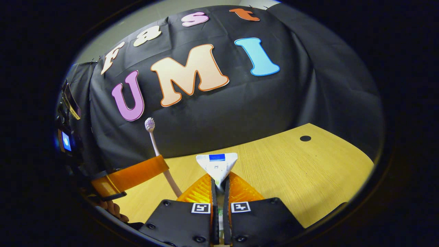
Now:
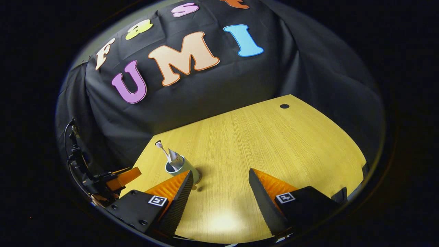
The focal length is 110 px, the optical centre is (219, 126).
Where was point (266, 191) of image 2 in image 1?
on the gripper
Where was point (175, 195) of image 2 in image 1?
on the gripper
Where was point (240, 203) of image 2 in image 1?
out of view
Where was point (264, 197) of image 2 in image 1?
on the gripper
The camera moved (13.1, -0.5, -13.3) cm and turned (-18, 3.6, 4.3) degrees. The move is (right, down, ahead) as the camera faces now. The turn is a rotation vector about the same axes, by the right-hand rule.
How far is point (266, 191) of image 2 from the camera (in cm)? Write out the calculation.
In image 1: it moves with the camera, so can't triangulate
Depth ≈ 8.2 cm
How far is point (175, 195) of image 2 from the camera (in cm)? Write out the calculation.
In image 1: it moves with the camera, so can't triangulate
Depth ≈ 7.8 cm
